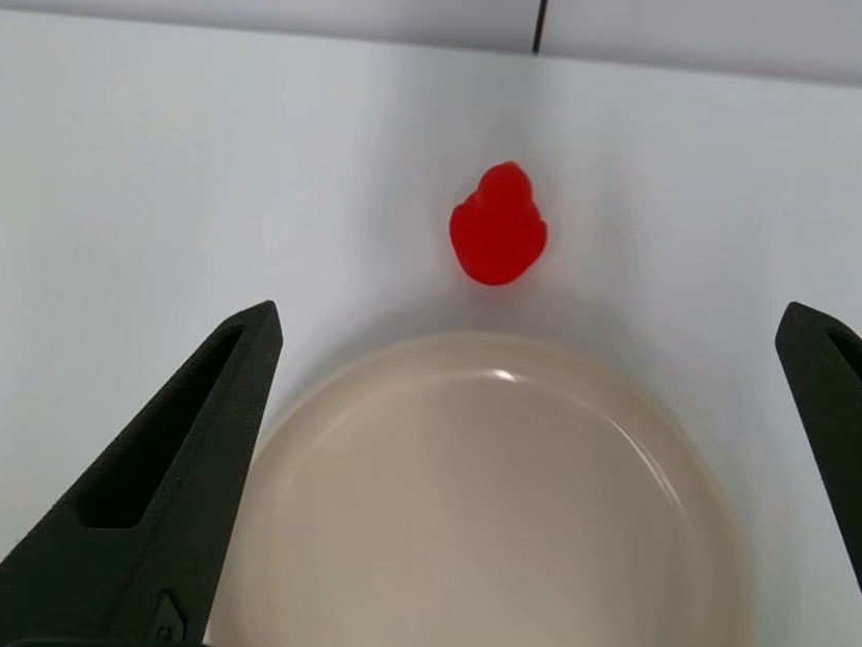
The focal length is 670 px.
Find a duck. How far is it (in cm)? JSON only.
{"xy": [497, 226], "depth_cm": 31.1}
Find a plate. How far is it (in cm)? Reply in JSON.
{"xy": [485, 558], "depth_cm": 29.4}
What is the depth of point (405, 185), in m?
0.353
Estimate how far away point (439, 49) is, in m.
0.380
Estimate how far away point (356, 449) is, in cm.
30.2
